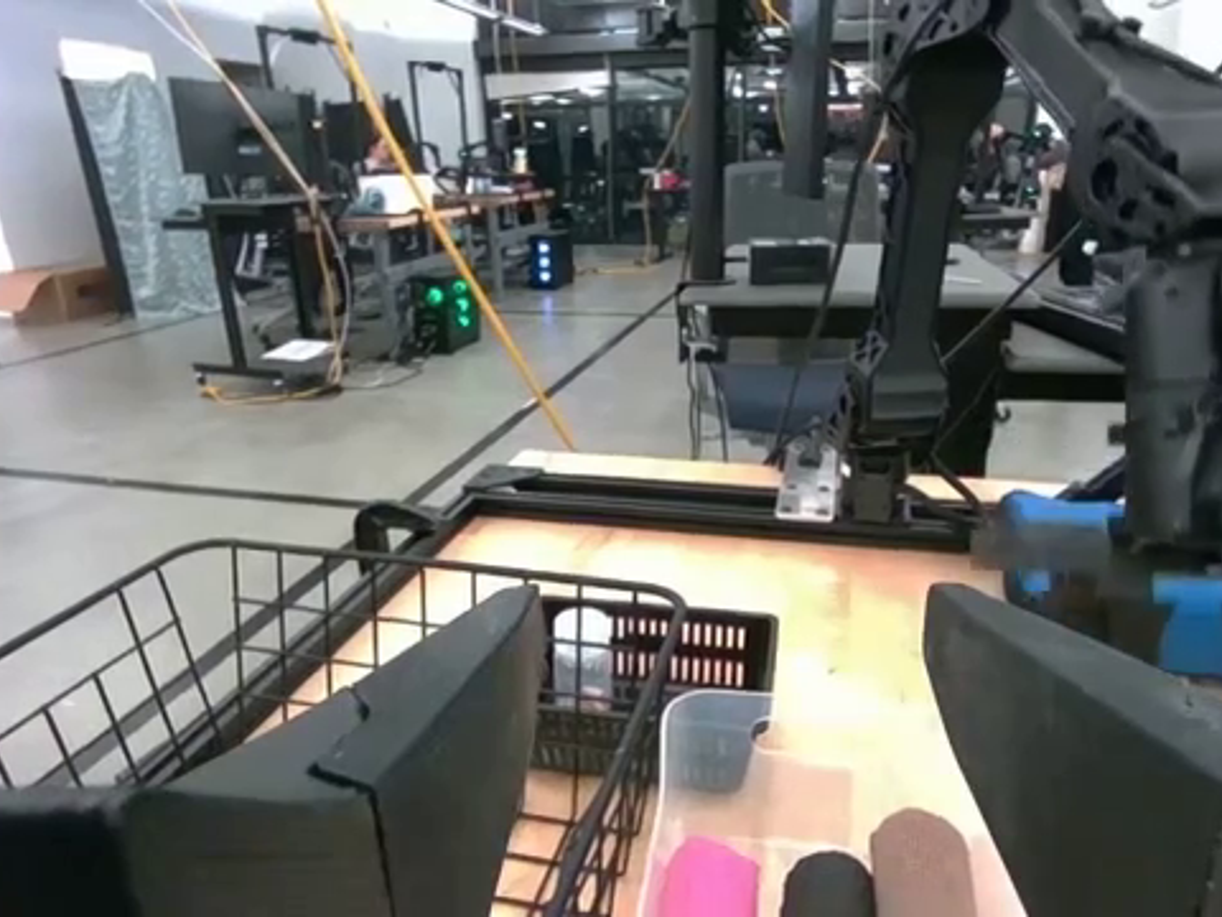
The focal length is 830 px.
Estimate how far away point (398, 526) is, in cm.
70.5
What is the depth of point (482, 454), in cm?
323.9
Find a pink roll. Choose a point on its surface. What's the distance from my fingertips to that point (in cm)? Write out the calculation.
Where the fingertips would meet: pixel (737, 611), depth ≈ 11.0 cm
Pink roll: pixel (724, 882), depth ≈ 32.6 cm
Ahead = object depth - fingertip depth = 32.6 - 11.0 = 21.6 cm
Right of the fingertips ≈ 1.5 cm
Down from the fingertips ≈ 14.6 cm
Distance = √(ahead² + right² + down²) = √(21.6² + 1.5² + 14.6²) = 26.1 cm
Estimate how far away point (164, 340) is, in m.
5.079
